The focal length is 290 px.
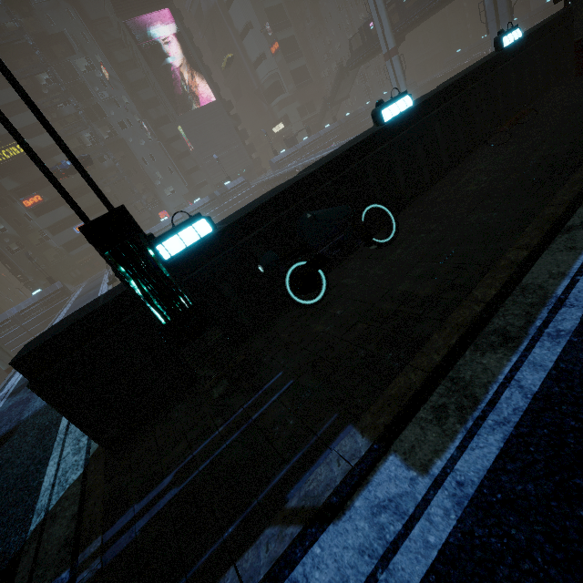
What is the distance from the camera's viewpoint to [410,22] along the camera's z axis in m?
40.6

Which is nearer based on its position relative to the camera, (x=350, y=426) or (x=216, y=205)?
(x=350, y=426)

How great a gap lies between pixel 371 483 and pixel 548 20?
16.0 m

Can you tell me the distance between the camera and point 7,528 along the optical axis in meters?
4.32

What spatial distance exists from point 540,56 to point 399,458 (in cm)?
1388

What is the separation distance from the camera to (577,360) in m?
2.56

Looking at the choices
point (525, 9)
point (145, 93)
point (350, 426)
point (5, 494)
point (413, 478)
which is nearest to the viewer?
point (413, 478)

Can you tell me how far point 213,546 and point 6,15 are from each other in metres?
66.9

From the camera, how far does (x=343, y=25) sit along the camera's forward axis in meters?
68.6

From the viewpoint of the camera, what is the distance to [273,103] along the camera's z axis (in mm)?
71812

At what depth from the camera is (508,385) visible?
8.73ft

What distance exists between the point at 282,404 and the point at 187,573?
1793 millimetres

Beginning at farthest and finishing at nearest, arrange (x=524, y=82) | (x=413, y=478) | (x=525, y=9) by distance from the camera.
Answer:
(x=525, y=9) > (x=524, y=82) > (x=413, y=478)

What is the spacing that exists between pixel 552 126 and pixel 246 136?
62467mm

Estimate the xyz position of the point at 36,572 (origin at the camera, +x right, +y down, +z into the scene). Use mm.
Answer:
(-2979, 3288, 3410)

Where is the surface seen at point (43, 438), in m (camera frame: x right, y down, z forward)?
(-5.35, 3.17, 6.28)

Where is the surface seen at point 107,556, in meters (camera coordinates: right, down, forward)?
(-1.99, 2.86, 3.15)

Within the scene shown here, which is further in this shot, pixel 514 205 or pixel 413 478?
pixel 514 205

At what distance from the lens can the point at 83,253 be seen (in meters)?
48.1

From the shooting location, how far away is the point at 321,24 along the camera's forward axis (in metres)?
74.2

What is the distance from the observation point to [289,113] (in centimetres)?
7081

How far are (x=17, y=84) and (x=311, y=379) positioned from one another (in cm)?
474

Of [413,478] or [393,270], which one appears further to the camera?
[393,270]
